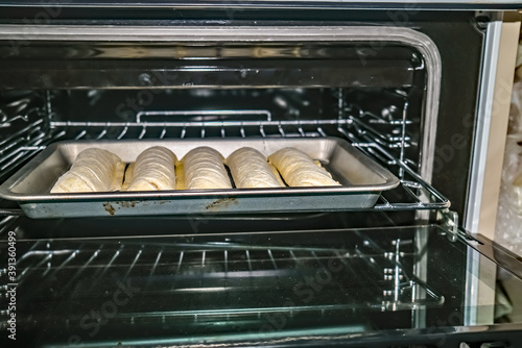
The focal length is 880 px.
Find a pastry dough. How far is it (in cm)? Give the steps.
Location: (300, 169)
Opposite edges: (270, 155), (339, 184)
Size in pixels = sqrt((339 - 270)**2 + (184 - 155)**2) = 75 px
Physical size ~ 8.5 cm
Depth = focal length * physical size / size in pixels = 880 * 8.5 / 75 = 99.7 cm
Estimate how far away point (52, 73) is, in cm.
90.7
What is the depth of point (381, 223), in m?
1.061
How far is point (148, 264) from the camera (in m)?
0.969
